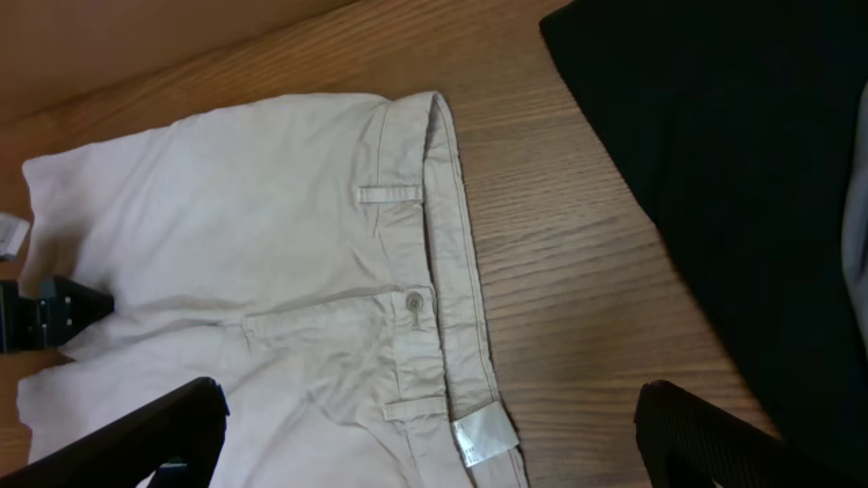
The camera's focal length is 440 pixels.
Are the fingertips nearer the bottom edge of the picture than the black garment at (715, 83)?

Yes.

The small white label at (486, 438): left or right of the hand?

Right.

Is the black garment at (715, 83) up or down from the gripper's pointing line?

Up.

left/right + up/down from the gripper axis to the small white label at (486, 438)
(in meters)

0.045 m to the right / 0.224 m down.

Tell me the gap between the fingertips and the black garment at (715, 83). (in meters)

0.346 m.

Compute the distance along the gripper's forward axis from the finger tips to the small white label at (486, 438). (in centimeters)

18.8 cm.

